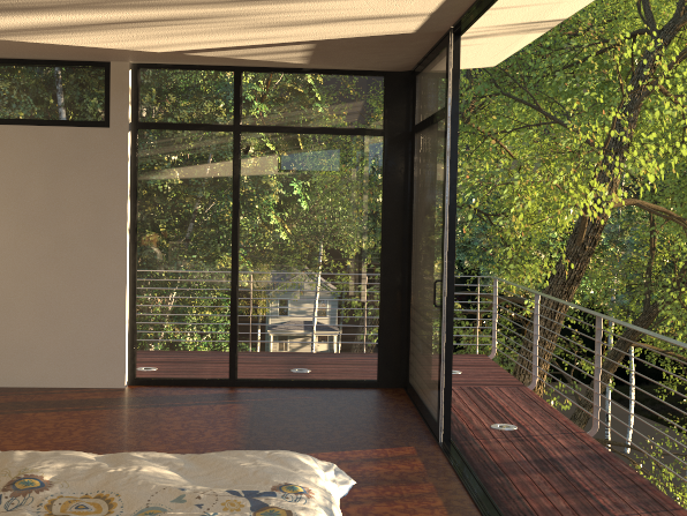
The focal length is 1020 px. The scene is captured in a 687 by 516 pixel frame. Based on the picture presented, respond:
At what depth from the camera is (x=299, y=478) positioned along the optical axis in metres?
3.18

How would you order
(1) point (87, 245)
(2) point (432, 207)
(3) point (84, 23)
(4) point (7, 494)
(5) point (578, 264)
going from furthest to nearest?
1. (5) point (578, 264)
2. (1) point (87, 245)
3. (2) point (432, 207)
4. (3) point (84, 23)
5. (4) point (7, 494)

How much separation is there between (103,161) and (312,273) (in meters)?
1.81

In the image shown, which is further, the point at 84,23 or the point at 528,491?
the point at 528,491

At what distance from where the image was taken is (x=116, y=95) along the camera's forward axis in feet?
25.3

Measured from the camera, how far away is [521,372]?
35.7 ft

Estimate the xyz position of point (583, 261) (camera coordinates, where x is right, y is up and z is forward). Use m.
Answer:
(2.65, -0.04, 11.19)

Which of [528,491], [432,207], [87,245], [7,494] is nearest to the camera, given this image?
[7,494]

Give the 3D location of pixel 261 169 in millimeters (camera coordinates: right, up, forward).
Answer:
(-639, 690, 7921)

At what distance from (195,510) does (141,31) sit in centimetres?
272

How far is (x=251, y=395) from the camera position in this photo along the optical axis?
7651 mm

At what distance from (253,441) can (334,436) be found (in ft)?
1.70

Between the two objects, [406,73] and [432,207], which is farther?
[406,73]

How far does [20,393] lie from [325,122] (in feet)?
10.0

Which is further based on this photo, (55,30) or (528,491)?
(528,491)

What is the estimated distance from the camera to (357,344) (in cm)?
803

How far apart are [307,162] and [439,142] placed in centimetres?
178

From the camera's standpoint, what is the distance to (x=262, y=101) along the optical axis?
7890mm

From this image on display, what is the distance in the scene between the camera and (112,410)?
7016 millimetres

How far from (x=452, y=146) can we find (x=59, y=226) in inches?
128

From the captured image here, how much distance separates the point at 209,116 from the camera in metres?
7.88

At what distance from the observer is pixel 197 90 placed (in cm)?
786

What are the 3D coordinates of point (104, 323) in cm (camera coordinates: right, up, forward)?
(-182, -50, 781)
